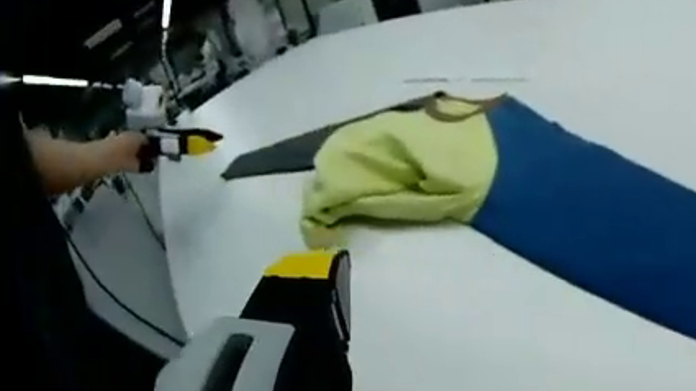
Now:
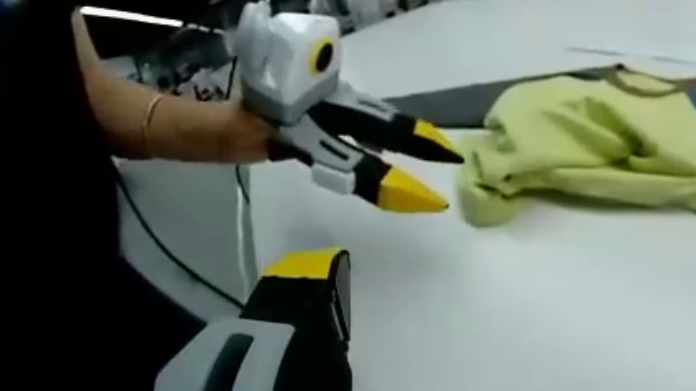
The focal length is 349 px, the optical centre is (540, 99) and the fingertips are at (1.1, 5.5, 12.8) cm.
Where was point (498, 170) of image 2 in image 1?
[315, 206]
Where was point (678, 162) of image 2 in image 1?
[445, 182]
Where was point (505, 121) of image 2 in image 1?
[321, 165]
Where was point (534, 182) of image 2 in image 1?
[347, 211]
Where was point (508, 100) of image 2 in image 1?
[327, 145]
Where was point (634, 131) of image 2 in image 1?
[415, 160]
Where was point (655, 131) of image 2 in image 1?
[433, 157]
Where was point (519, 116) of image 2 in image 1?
[328, 159]
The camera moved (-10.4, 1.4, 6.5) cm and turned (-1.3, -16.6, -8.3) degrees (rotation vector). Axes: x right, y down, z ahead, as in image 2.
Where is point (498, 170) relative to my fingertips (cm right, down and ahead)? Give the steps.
Same point in image 1: (315, 206)
Lens distortion: too large to triangulate
Estimated depth ≈ 25.5 cm
Right of the camera = (x - centre x) · depth / focal length = (498 - 540) · 25.5 / 349 = -3.1 cm
Down from the camera = (y - centre y) · depth / focal length = (170 - 99) · 25.5 / 349 = 5.2 cm
Offset = (right, down, depth) - fingertips = (-3.1, 5.2, 25.5) - (1.1, 5.5, 12.8) = (-4.2, -0.3, 12.7) cm
Between the fingers? no
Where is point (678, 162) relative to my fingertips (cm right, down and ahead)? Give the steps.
Same point in image 1: (445, 182)
Lens distortion: too large to triangulate
Estimated depth ≈ 23.8 cm
Right of the camera ≈ 10.1 cm
Down from the camera ≈ 4.6 cm
Offset = (right, down, depth) - fingertips = (10.1, 4.6, 23.8) - (1.1, 5.5, 12.8) = (9.0, -0.9, 11.0) cm
Between the fingers? no
